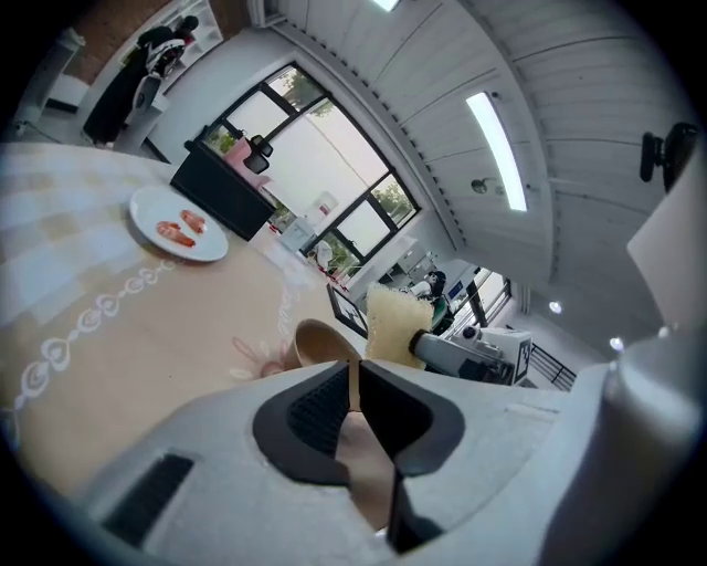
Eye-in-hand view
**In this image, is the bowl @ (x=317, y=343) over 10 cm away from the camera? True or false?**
True

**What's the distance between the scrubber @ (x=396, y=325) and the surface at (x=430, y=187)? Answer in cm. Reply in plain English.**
~336.0 cm

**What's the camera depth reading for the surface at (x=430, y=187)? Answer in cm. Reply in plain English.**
Roughly 268.4 cm from the viewpoint.

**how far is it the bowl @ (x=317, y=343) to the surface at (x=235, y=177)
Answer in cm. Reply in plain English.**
Around 33.4 cm.

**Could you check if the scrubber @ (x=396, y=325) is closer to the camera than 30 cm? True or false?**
True

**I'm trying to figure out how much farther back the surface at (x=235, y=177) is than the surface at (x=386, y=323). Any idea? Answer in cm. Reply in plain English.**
Around 10.8 cm, I think.

